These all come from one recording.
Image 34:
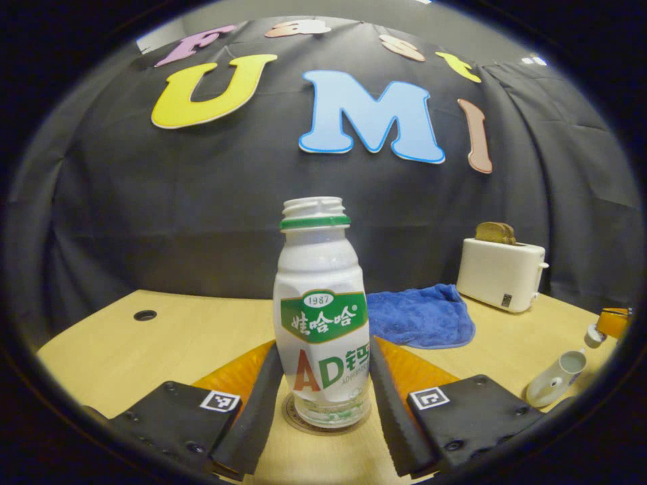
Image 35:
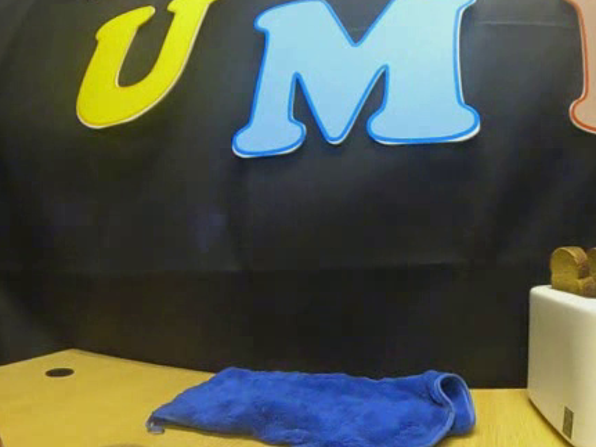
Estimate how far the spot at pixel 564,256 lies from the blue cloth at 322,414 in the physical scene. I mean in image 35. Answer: I'd say 33.0 cm.
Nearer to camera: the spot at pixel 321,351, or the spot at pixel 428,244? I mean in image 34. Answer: The spot at pixel 321,351 sits closer.
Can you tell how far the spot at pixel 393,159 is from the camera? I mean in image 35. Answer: 62.4 cm, roughly.
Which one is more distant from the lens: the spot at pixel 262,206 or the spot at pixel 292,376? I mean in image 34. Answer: The spot at pixel 262,206, by depth.
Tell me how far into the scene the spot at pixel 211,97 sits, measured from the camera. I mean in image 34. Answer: Roughly 32.3 cm.
